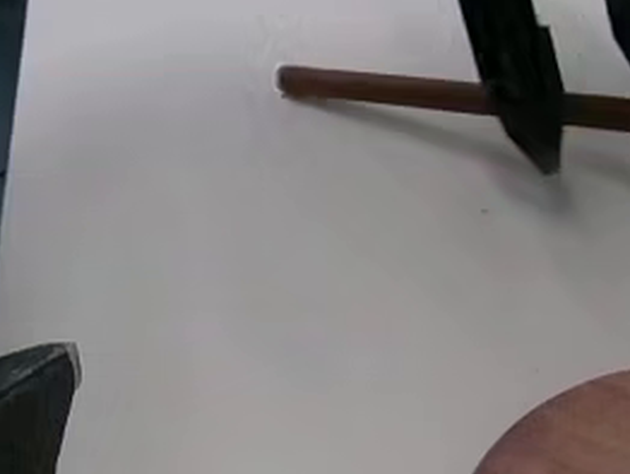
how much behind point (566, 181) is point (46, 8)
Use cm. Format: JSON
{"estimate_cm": 16.3}

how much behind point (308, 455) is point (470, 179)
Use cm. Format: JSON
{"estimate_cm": 9.3}

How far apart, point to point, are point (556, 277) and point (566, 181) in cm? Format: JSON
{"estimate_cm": 5.3}

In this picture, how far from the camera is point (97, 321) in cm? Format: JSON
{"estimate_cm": 31.6}

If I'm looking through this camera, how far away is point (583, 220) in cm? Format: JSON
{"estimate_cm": 33.2}

